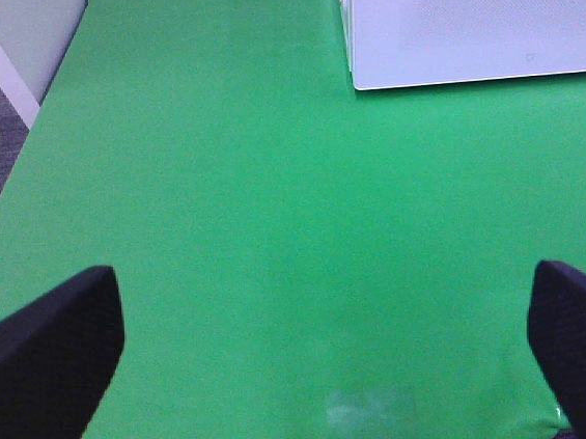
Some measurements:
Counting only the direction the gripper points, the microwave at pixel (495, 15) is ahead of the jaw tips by 0.408m.
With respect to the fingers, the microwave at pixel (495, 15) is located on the right.
